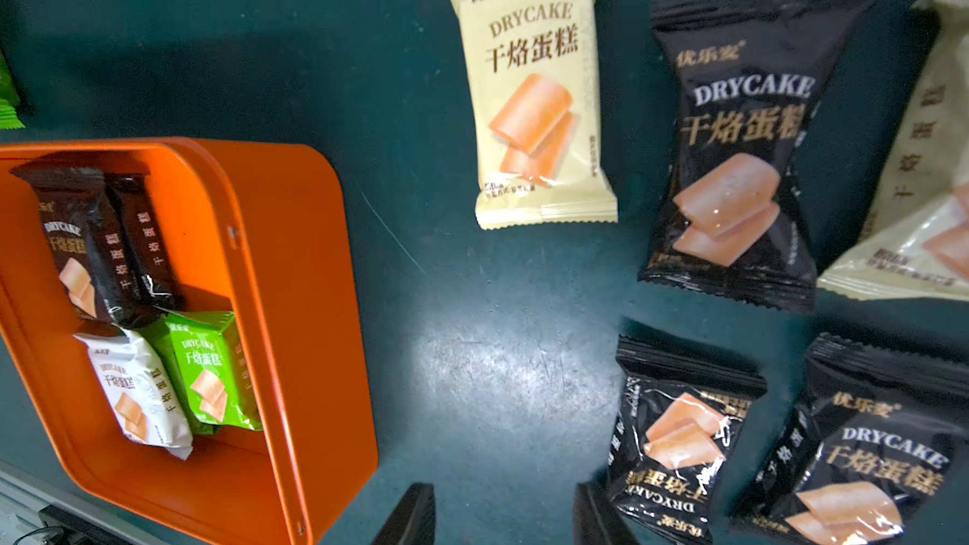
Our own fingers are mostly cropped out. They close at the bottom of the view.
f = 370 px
What forward advance puts the fingertips level with the black cookie packet near (145, 246)? Answer: Around 0.141 metres.
What is the forward (approach-axis) distance from the jaw tips to the white packet near (528, 25)? Answer: Around 0.083 metres.
Sideways adjustment for the black cookie packet near (145, 246)? Answer: Left 0.208 metres.
